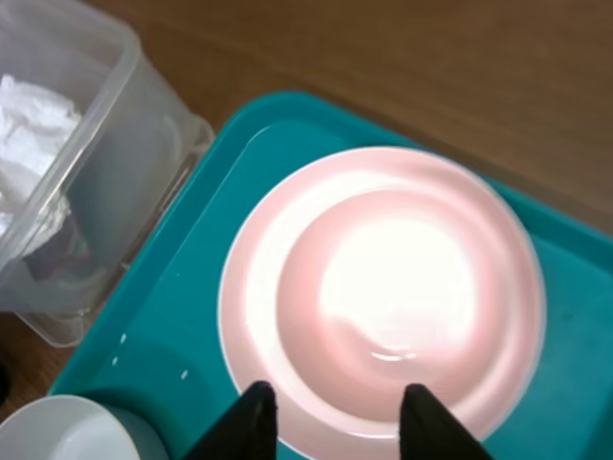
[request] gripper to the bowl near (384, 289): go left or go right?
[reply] right
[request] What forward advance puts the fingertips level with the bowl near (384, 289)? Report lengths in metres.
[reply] roughly 0.181m
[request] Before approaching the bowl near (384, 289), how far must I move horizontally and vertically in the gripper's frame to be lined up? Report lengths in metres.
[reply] right: 0.029m / down: 0.081m
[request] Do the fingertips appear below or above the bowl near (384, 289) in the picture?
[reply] below
